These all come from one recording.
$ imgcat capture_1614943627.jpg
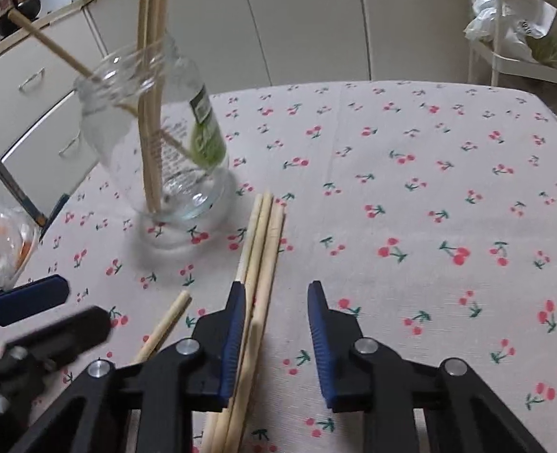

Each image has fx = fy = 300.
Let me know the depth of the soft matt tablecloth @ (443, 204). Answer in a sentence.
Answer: That's 162 millimeters.
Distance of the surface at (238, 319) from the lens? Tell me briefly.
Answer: Roughly 98 millimeters from the viewpoint.
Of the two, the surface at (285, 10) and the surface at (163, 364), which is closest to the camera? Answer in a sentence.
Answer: The surface at (163, 364) is the nearer one.
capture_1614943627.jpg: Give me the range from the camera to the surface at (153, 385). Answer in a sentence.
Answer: The camera is 62 millimeters from the surface at (153, 385).
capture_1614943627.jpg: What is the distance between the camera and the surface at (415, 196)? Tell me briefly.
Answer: About 171 millimeters from the camera.
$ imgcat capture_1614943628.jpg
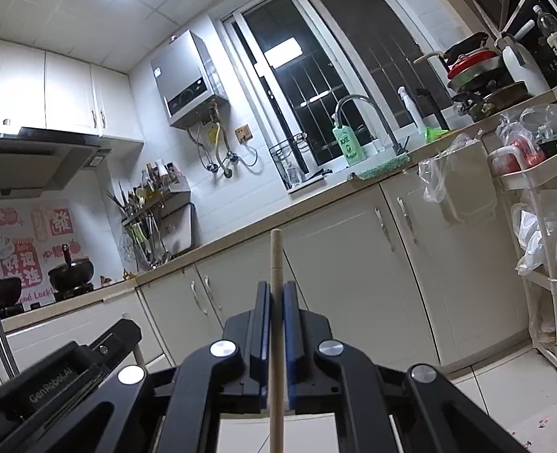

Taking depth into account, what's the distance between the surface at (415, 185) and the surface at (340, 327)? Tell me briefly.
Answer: ~521 millimeters
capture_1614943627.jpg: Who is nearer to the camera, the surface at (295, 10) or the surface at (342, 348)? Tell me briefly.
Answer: The surface at (342, 348).
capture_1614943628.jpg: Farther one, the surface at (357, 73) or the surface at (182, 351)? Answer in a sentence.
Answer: The surface at (357, 73) is further.
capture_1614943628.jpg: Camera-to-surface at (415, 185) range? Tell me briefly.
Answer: About 801 millimeters from the camera.
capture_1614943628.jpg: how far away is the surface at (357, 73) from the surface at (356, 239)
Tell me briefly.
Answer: 1067 millimeters
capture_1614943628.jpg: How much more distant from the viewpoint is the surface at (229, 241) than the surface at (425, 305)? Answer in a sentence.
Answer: It's 221 millimeters deeper.
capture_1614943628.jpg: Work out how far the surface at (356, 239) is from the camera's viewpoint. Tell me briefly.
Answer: Depth: 893 millimeters.
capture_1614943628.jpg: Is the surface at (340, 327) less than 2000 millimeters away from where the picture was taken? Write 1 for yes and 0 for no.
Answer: 1
